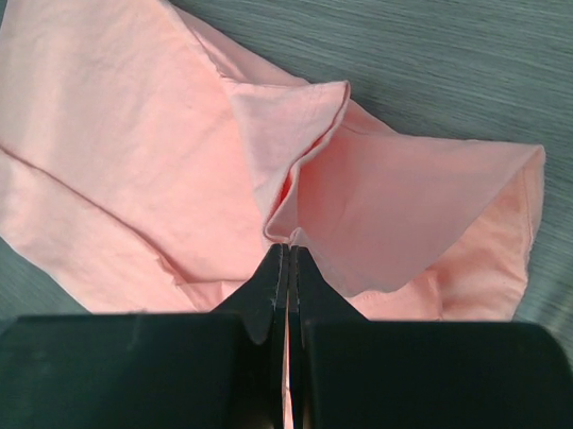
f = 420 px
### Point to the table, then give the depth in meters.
(x=466, y=47), 0.27 m

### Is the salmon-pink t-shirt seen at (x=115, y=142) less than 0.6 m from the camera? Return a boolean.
true

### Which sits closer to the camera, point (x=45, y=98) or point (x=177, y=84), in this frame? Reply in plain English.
It's point (x=177, y=84).

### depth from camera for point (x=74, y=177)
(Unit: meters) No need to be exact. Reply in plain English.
About 0.45 m.

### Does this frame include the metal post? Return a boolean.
false

